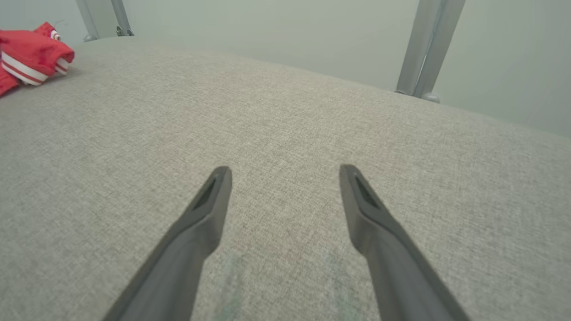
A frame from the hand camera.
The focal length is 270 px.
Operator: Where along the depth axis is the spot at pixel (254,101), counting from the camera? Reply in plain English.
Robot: Estimated at 26.0cm.
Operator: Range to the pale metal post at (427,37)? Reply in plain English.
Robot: The pale metal post at (427,37) sits about 51.6cm away.
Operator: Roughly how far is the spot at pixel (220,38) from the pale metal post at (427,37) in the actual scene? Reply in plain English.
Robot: roughly 53.6cm
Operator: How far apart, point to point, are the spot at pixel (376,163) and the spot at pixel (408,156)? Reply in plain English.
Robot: I'd say 2.8cm.
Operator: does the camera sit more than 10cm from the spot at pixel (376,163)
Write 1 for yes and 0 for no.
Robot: 1
